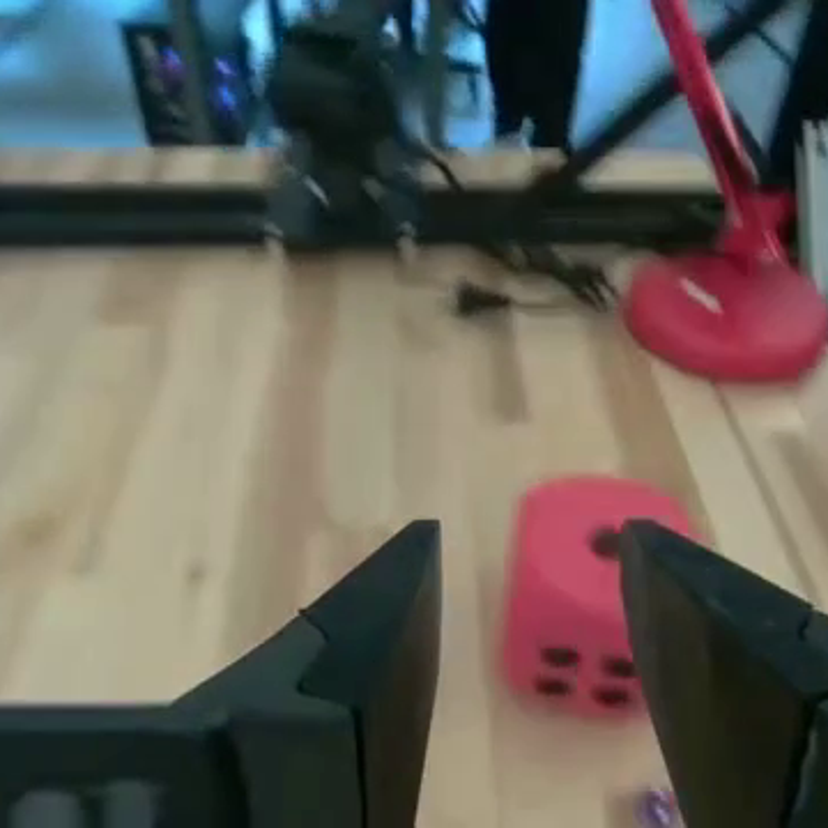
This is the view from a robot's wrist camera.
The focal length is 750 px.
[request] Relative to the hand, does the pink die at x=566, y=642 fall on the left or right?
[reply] right
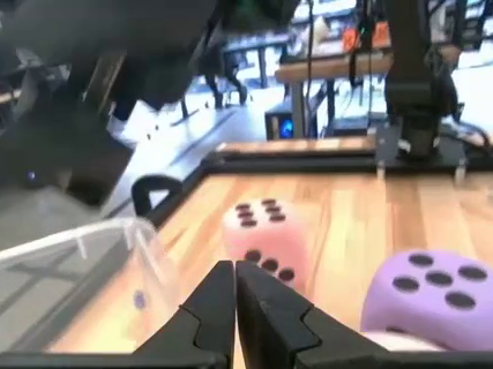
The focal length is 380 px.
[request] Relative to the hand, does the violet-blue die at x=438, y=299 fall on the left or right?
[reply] right
